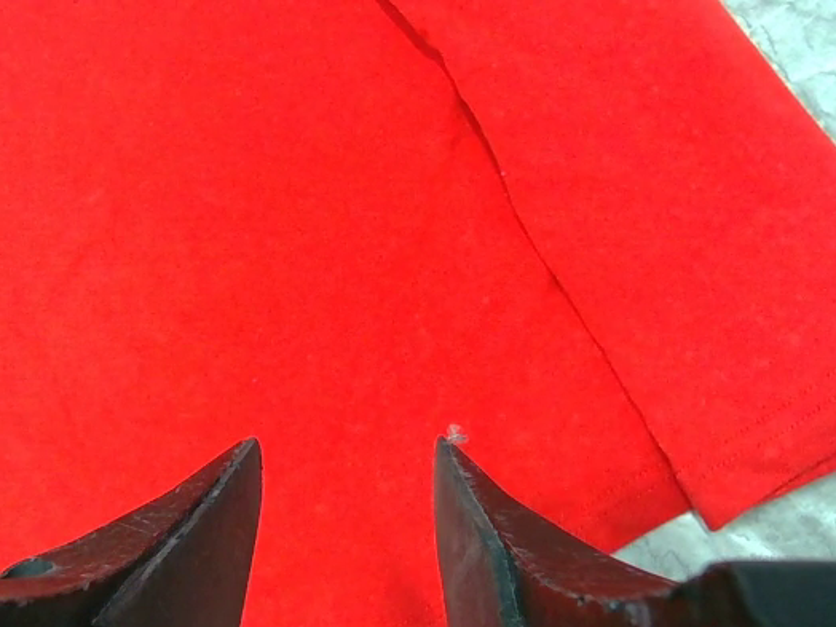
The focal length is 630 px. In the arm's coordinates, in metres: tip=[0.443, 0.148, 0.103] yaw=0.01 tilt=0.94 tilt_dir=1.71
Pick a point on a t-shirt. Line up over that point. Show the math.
T-shirt: pixel (161, 208)
Spot straight below the gripper: (395, 441)
Gap right in the image ≈ -0.097 m
Gap up in the image ≈ 0.095 m
Image right, in the arm's axes = (cos(yaw), sin(yaw)) = (cos(0.01), sin(0.01)) = (1.000, 0.010)
Image up, in the arm's axes = (-sin(yaw), cos(yaw)) = (-0.010, 1.000)
Move = gap right · image right + gap up · image up = -0.097 · (1.000, 0.010) + 0.095 · (-0.010, 1.000) = (-0.098, 0.094) m
Goal = tip + move = (0.443, 0.148) + (-0.098, 0.094) = (0.345, 0.242) m
Length of the move = √((-0.098)² + 0.094²) = 0.136 m
Lined up before moving (within 0.02 m)? 0.136 ≥ 0.02, so no
